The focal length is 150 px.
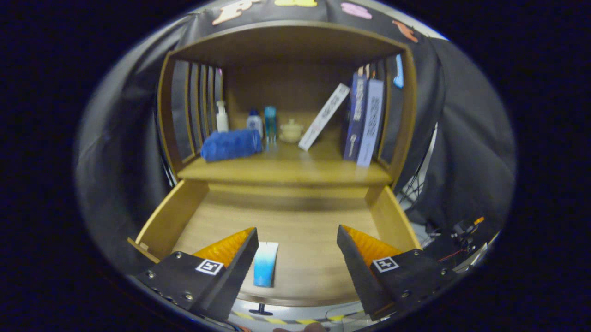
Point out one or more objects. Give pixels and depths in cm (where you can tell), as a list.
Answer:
- white pump bottle (222, 117): 46.4 cm
- cream lidded jar (291, 131): 49.7 cm
- flat blue-and-white tube (265, 264): 22.9 cm
- wooden drawer (166, 221)
- small blue-capped bottle (254, 122): 50.8 cm
- rolled blue towel (231, 144): 37.1 cm

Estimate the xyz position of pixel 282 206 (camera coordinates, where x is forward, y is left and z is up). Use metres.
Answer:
(0.396, 0.043, -0.106)

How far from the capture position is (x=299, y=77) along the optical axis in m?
0.466

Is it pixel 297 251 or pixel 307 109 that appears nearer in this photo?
pixel 297 251

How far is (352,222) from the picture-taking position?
343mm

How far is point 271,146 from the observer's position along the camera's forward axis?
499 mm

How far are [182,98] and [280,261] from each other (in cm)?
79.1

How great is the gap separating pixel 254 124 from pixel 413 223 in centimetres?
150.9

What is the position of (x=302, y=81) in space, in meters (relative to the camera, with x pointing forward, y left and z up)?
(0.476, -0.015, 0.395)

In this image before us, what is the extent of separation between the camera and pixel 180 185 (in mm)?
291

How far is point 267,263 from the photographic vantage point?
23.3 cm

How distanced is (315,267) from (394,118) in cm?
76.4

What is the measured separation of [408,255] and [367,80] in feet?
1.290

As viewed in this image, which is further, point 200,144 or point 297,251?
point 200,144

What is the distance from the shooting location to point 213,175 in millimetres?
309

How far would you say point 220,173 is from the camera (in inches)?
12.62

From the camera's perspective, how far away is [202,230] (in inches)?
11.28

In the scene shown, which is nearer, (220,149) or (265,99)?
(220,149)
